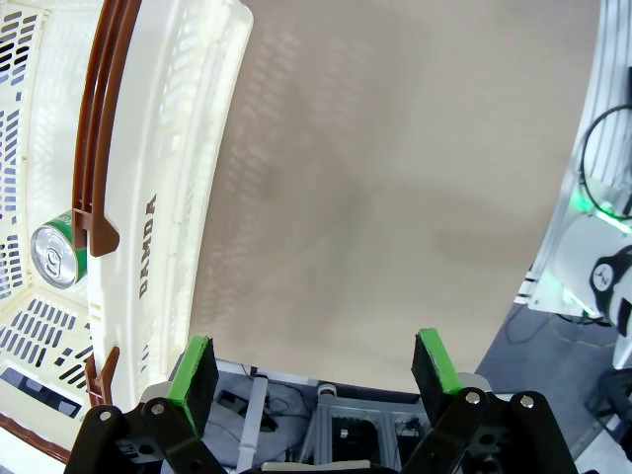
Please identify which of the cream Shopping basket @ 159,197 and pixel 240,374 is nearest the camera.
cream Shopping basket @ 159,197
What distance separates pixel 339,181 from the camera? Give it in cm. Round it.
33
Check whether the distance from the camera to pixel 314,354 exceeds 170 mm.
Yep
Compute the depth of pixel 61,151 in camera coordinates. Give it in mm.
314
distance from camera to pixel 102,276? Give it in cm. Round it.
15
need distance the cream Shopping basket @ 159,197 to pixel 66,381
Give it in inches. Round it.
10
